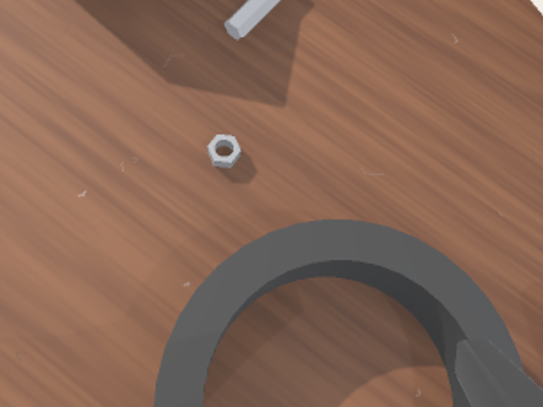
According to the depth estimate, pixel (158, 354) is 17.2 centimetres from the camera.
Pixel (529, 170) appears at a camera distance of 20.5 centimetres.
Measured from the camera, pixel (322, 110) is 20.4 centimetres away.
